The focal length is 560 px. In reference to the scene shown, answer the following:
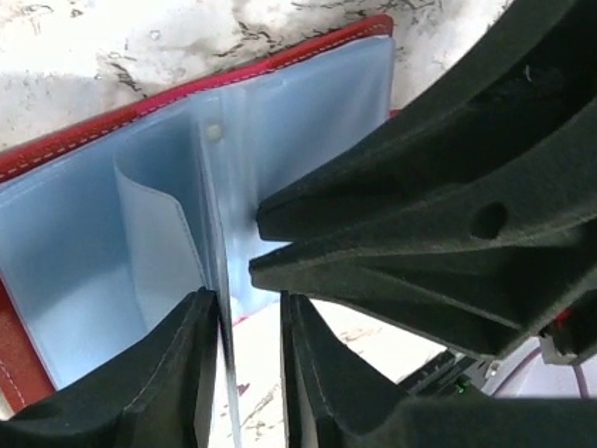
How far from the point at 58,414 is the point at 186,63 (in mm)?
106

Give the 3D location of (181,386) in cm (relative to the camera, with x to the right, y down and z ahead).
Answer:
(-2.1, 2.9, 10.0)

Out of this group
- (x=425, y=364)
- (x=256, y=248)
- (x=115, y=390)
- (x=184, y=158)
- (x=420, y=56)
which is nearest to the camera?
(x=115, y=390)

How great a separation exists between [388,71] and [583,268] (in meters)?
0.103

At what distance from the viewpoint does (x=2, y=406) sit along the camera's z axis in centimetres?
15.9

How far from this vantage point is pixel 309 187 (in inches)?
6.82

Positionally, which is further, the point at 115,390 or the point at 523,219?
the point at 523,219

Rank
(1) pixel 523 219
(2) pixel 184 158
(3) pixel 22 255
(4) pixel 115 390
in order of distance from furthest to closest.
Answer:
1. (2) pixel 184 158
2. (3) pixel 22 255
3. (1) pixel 523 219
4. (4) pixel 115 390

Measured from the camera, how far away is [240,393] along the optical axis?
0.835 feet

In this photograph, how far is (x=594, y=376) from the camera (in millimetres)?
715

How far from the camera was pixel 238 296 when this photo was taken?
205mm

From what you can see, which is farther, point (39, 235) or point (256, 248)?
point (256, 248)

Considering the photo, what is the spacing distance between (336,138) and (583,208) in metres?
0.106

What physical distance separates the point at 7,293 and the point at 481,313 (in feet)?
0.406

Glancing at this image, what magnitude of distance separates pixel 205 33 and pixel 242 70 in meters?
0.016

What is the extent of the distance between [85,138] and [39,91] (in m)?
0.015

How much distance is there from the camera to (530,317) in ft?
0.482

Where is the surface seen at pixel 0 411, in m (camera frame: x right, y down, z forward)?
(-0.089, 0.056, 0.159)

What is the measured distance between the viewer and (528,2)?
131mm

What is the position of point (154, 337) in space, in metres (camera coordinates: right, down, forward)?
(-0.028, 0.022, 0.105)

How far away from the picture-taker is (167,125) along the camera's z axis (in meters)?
0.148

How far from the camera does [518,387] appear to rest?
73.3 cm

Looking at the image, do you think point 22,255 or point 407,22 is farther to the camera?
point 407,22
